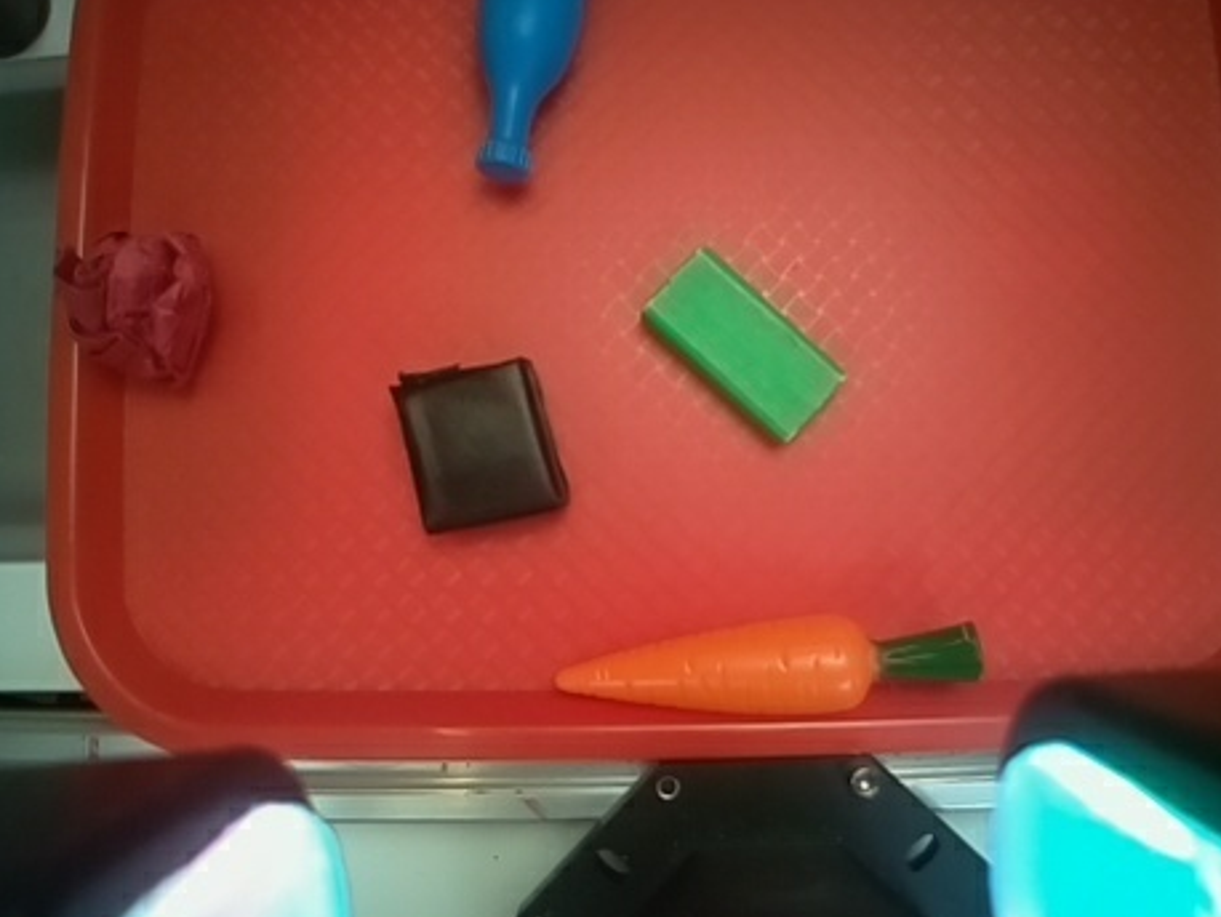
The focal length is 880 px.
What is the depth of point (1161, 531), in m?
0.28
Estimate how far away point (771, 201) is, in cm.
28.6
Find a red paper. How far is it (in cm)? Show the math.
Pixel: (142, 302)
Edge pixels: (62, 309), (211, 309)
Apparent size = 211 - 62 = 149 px
True size: about 4.4 cm
Distance from the camera = focal length * true size / apparent size = 880 * 4.4 / 149 = 26.0 cm
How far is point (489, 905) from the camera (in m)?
0.27
